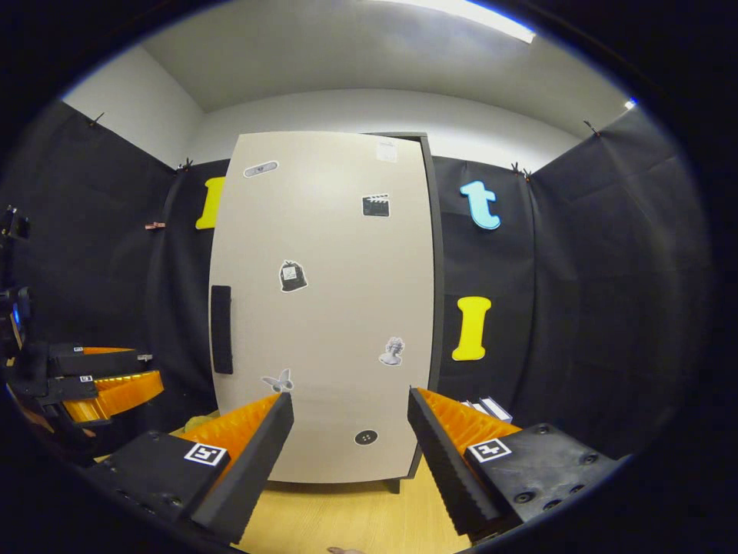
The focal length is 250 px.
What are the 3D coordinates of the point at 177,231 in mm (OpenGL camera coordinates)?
(-819, 234, -809)

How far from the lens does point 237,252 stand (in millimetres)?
343

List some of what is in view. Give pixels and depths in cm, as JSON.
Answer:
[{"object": "cabinet door", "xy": [320, 308], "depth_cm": 35.0}]

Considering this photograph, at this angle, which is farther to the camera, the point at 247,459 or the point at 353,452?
the point at 353,452

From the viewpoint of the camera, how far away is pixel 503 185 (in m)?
0.968

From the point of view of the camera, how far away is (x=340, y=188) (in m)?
0.372

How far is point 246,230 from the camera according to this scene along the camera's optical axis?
1.141 feet

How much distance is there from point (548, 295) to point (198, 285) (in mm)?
1417

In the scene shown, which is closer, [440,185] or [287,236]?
[287,236]

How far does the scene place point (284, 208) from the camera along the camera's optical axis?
359 millimetres

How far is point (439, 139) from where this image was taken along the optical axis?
1.086 metres

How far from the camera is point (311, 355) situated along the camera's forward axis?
34.1 cm

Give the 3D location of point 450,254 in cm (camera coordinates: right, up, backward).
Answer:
(31.7, 9.9, -91.0)

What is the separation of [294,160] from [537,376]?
3.803 ft

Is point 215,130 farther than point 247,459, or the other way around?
point 215,130

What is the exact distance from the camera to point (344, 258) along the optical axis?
0.361 metres

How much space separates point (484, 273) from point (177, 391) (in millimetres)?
1414

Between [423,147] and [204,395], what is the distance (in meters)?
1.175
